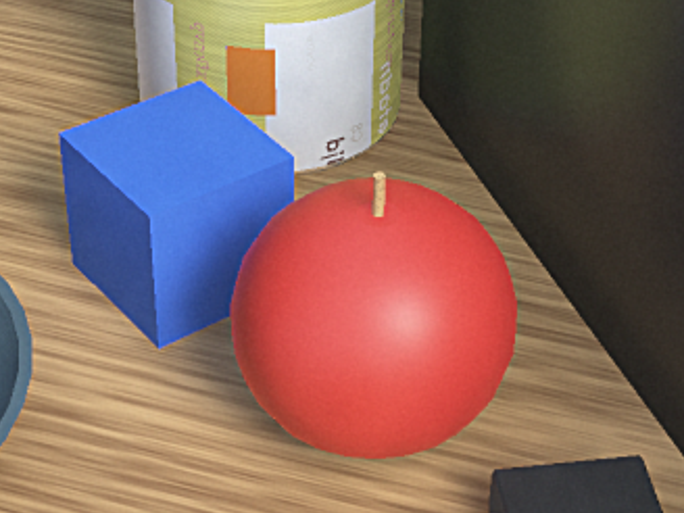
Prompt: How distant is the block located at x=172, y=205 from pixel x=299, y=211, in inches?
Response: 1.5 in

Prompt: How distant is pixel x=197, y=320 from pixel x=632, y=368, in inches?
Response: 4.2 in

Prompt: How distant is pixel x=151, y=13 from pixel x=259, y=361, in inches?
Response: 5.0 in

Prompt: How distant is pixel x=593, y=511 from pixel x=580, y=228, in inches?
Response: 3.4 in

